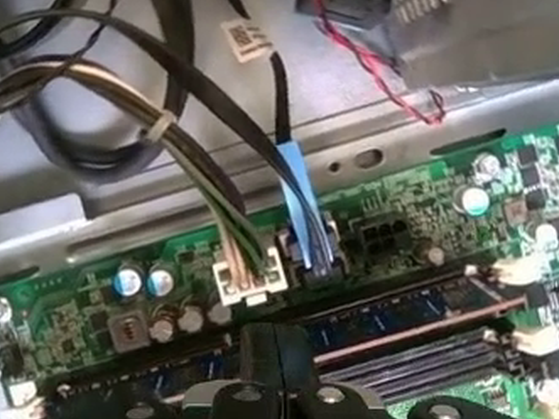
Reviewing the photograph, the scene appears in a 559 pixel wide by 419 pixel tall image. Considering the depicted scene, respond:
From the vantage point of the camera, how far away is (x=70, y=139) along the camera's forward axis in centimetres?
21.3

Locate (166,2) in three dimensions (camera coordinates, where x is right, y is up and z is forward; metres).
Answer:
(-0.028, 0.051, 0.159)

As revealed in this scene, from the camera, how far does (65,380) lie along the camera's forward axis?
20.6 centimetres

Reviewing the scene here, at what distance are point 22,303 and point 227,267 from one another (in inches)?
2.81

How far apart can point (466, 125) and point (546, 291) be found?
57mm

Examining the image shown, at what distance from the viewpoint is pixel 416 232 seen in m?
0.211

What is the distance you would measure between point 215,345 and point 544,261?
0.344ft

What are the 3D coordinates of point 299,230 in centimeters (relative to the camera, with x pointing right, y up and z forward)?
(0.5, -0.6, 19.1)

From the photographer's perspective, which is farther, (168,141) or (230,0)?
(230,0)

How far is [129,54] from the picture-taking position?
208 millimetres

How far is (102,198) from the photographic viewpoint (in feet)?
0.698

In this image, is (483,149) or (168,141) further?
(483,149)

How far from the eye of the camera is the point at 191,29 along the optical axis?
168 mm

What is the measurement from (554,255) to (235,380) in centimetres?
12.9

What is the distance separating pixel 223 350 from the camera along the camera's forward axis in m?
0.200

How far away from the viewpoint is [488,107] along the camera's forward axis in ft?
0.717

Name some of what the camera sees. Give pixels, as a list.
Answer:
- blue-tipped cable [298, 208]
